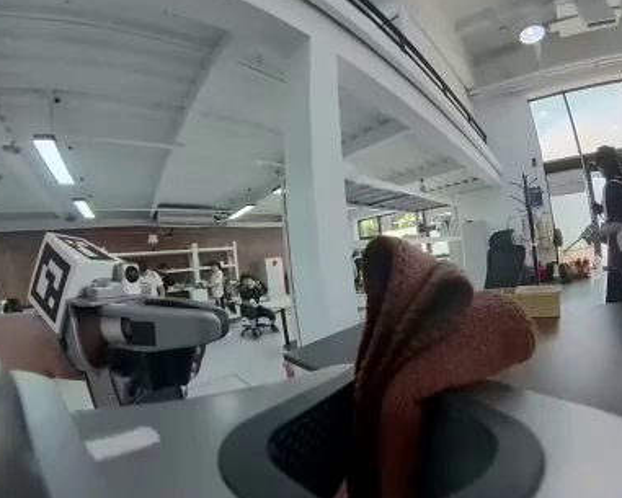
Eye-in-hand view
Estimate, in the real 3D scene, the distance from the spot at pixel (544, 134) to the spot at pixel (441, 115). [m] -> 4.42
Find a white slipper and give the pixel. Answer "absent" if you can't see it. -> absent
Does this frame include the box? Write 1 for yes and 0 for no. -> 1
